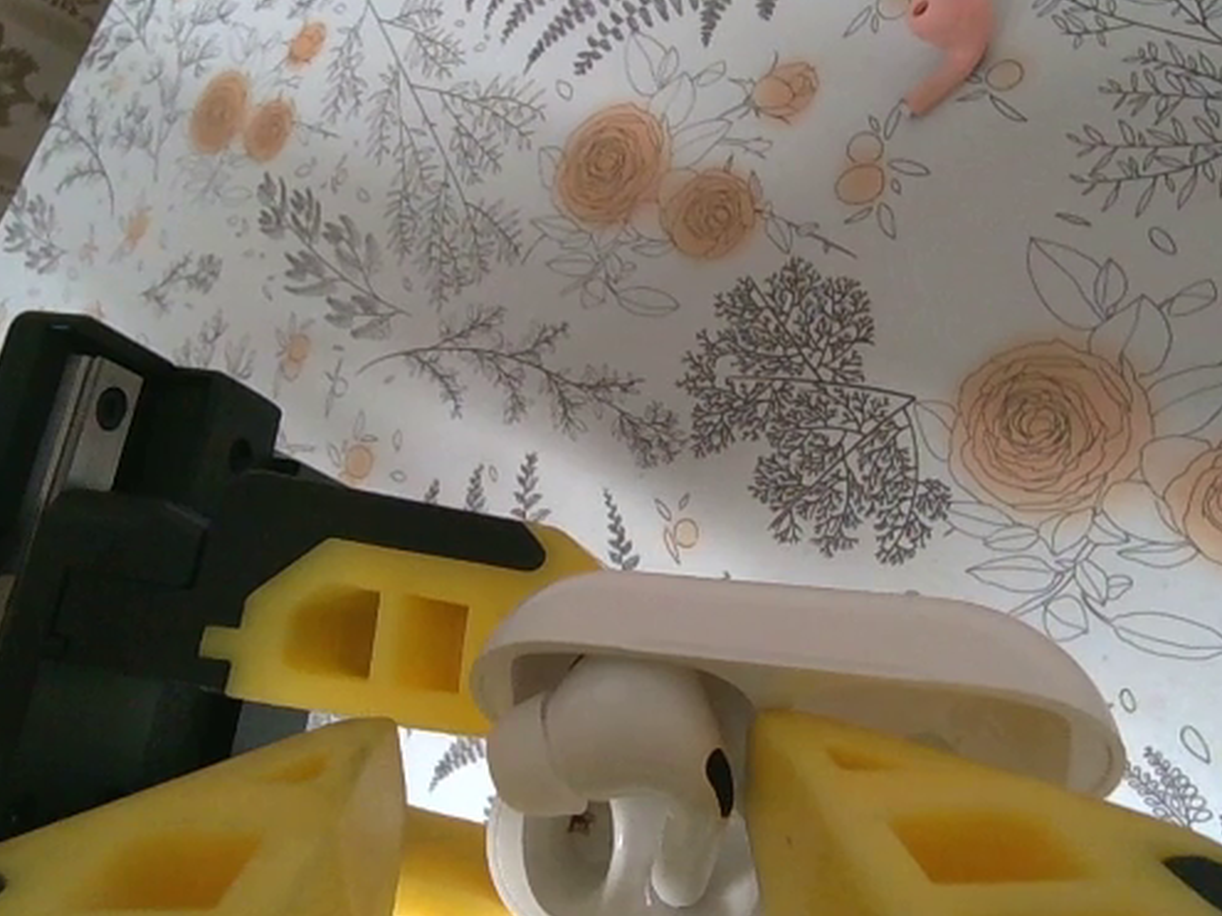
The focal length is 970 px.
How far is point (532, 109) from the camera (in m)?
0.322
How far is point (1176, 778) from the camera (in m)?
0.187
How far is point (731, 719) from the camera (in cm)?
9.1
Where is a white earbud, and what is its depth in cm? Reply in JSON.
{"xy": [623, 769], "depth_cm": 8.6}
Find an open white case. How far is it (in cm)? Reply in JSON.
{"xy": [806, 665], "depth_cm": 8.5}
